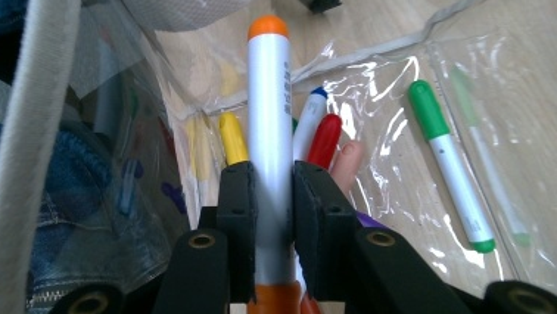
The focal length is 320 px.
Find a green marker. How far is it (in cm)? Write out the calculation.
Pixel: (423, 102)
Endpoints: (415, 81), (487, 251)
Span in pixels = √((487 - 415)² + (251 - 81)²) = 185 px
True span ≈ 13.3 cm
Distance from the camera = focal length × true span / span in pixels = 320 × 13.3 / 185 = 23.0 cm
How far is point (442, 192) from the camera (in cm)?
24.4
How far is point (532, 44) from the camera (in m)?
0.252
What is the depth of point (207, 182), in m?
0.269
